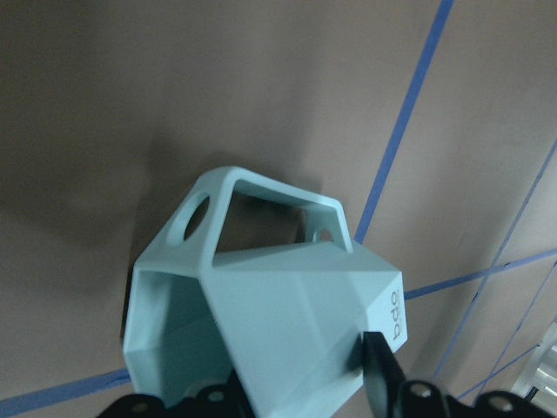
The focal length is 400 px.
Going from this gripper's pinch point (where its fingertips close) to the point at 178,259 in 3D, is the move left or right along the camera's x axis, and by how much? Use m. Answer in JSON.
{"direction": "left", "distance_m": 0.048}

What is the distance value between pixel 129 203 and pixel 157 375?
7.4 centimetres

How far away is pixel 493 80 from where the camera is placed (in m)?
0.26

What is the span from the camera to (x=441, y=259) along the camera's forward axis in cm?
33.5

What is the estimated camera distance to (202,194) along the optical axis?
0.15m

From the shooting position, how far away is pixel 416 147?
23.8cm

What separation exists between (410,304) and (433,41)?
21.4 cm

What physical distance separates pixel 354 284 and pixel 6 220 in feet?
0.41

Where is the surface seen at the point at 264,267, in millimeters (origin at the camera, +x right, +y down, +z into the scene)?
(-6, 20, 142)

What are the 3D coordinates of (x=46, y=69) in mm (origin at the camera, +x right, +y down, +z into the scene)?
(-65, -39, 112)

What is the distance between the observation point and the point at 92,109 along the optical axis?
0.12 m

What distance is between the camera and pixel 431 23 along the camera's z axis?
196 mm

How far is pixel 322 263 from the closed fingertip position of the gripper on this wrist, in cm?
3.7

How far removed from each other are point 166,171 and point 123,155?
0.68 inches

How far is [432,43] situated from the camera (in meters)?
0.20

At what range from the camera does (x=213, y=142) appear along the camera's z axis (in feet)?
0.51

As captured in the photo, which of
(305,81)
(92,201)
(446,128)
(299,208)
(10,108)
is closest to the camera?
(10,108)

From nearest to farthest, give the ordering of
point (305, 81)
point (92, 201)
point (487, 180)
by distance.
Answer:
point (92, 201) < point (305, 81) < point (487, 180)

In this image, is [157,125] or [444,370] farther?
[444,370]

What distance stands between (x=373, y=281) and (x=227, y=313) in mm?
75

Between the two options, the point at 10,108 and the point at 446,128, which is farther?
the point at 446,128

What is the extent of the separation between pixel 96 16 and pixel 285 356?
0.375 ft

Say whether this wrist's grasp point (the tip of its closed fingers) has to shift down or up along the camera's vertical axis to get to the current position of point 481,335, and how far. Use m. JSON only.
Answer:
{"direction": "down", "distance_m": 0.105}

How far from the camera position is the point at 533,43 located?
264mm

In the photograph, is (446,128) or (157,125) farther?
(446,128)

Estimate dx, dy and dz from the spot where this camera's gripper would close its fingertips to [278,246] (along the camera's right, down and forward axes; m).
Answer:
(-0.013, -0.041, 0.031)

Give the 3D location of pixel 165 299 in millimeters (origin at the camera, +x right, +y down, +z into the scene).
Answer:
(-49, 37, 171)
